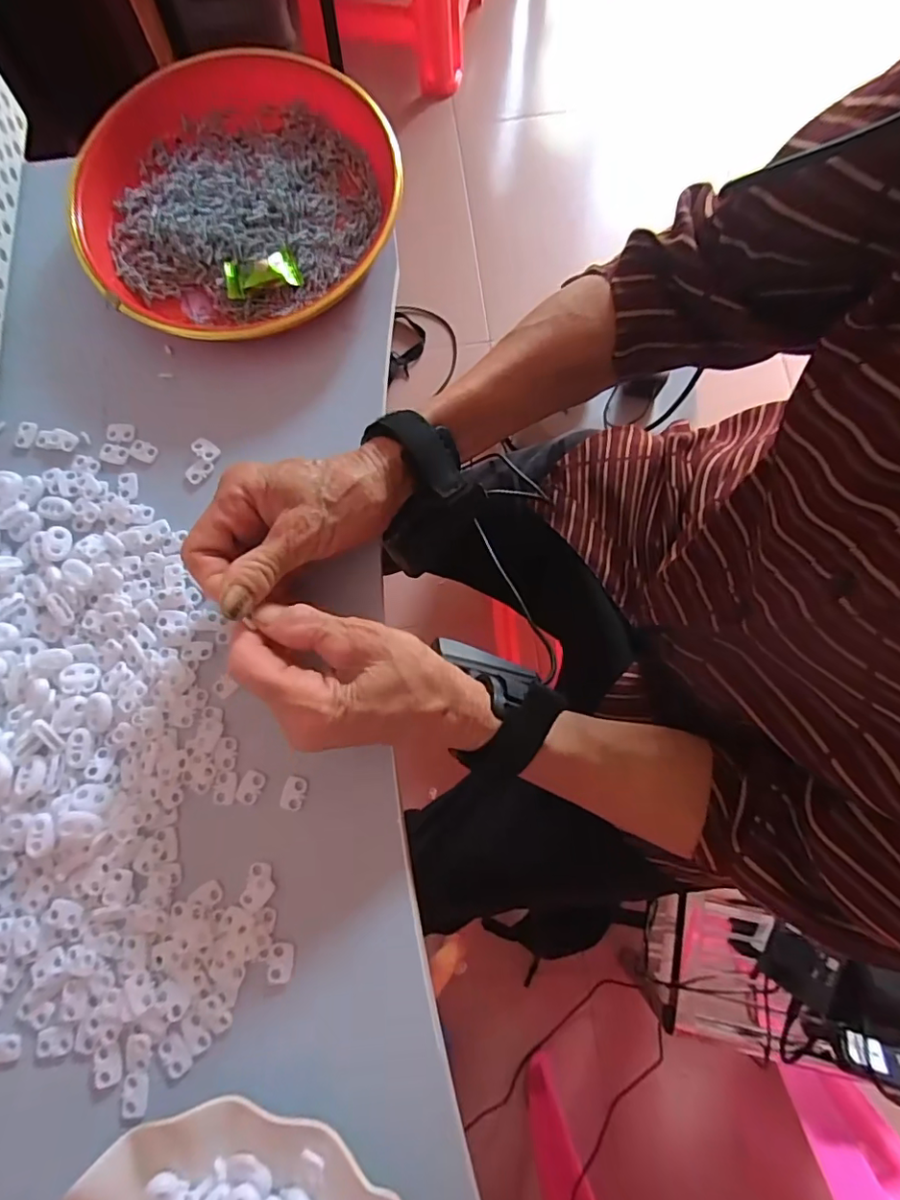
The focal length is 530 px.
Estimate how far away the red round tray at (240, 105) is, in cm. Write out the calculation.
Endpoints: (69, 195), (402, 195)
Physical span ≈ 23.1 cm
Span in the image = 402 − 69 = 333 px
Depth = focal length × physical span / span in the image = 530 × 23.1 / 333 = 36.8 cm
